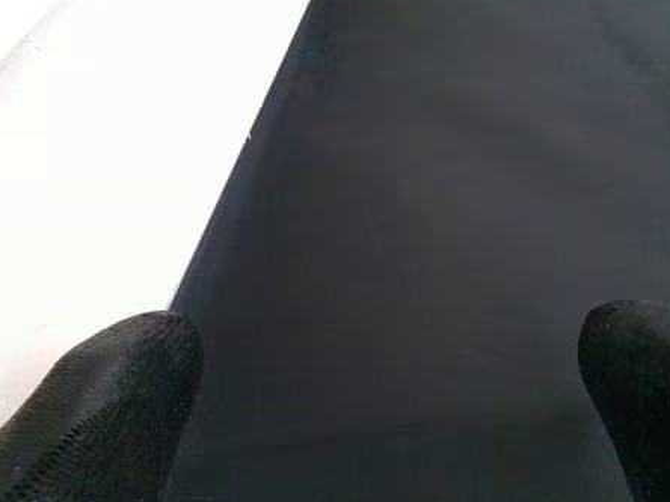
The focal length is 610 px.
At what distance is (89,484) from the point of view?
6.3 cm

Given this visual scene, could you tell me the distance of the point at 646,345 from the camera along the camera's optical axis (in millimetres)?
82

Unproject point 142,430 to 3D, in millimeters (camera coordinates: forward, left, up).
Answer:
(76, 24, -22)

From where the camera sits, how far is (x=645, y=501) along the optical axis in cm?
7.8

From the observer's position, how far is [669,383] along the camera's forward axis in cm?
7.5

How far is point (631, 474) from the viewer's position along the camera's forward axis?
8.2 cm

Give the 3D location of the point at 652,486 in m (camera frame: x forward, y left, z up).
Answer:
(0.077, -0.041, -0.030)

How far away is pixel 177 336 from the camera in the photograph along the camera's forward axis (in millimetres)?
89

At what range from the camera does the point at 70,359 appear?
7.5 centimetres

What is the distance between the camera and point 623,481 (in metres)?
0.096

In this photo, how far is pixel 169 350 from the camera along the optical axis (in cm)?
8.6

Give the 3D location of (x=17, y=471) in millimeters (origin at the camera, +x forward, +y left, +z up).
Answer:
(58, 31, -21)
